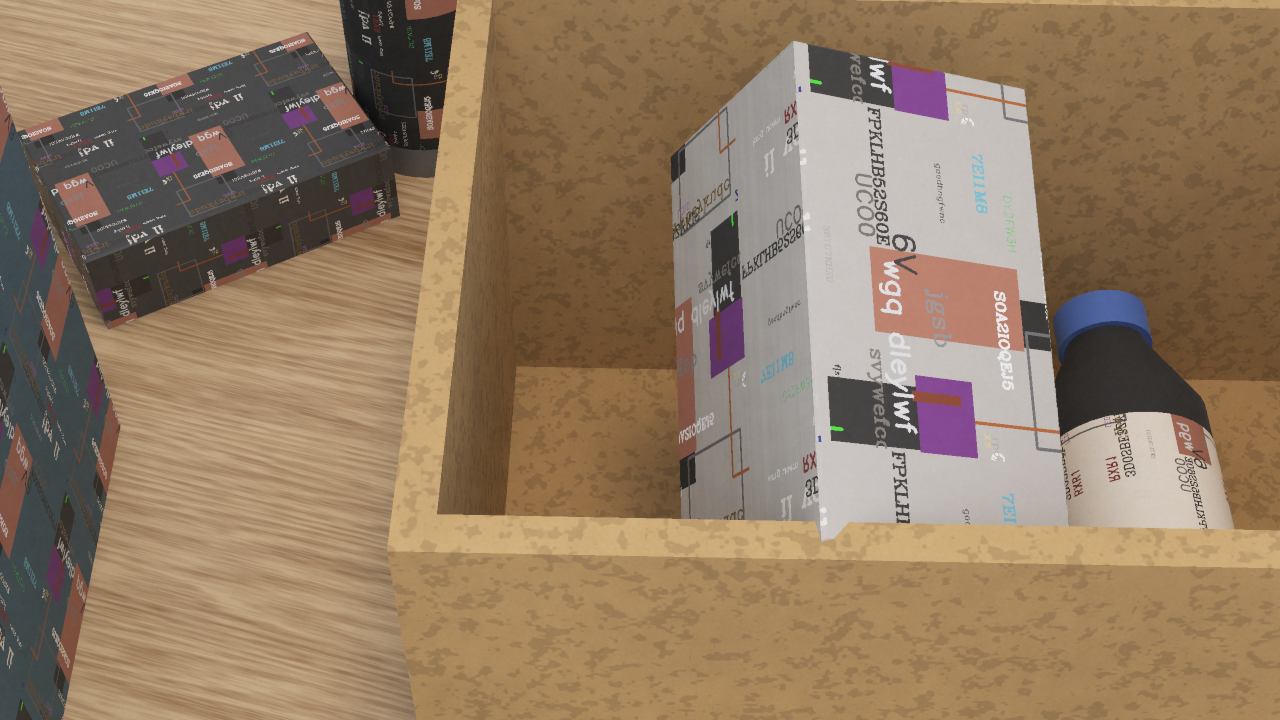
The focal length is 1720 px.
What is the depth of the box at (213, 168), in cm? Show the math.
True size ≈ 8.5 cm
Opposite edges: (177, 76), (254, 272)
Size in pixels = √((254 - 177)² + (272 - 76)²) = 211 px
Depth = focal length × true size / size in pixels = 1720 × 8.5 / 211 = 69.3 cm
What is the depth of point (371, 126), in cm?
65.0
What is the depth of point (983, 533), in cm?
37.5
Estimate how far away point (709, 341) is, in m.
0.436
